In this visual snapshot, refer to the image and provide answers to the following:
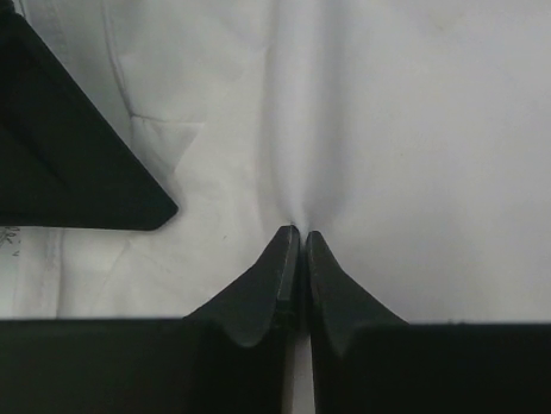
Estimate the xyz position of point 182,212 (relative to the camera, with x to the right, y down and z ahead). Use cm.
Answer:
(-3.5, 0.2, 18.2)

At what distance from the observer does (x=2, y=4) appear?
11.6 centimetres

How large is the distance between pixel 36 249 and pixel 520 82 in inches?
7.75

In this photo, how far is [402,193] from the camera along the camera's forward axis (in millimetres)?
171

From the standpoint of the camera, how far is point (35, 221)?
0.478 feet

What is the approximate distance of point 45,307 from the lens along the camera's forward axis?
7.15 inches

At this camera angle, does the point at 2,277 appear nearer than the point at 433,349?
No

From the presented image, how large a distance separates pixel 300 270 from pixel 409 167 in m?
0.079

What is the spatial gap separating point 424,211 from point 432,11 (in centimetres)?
8.1

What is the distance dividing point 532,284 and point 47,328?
0.568 feet

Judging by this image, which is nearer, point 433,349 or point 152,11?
point 433,349

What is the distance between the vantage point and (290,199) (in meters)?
0.162

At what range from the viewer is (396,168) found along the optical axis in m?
0.172

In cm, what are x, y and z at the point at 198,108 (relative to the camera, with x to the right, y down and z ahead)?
(-3.0, -3.9, 18.4)

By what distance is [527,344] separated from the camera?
0.104ft

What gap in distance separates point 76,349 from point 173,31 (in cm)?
17.3

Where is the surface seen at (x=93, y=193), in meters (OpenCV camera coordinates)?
(-0.057, -0.004, 0.151)

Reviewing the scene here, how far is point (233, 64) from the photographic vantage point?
7.27 inches

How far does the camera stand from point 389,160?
0.173 m

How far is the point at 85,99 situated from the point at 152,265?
69 mm
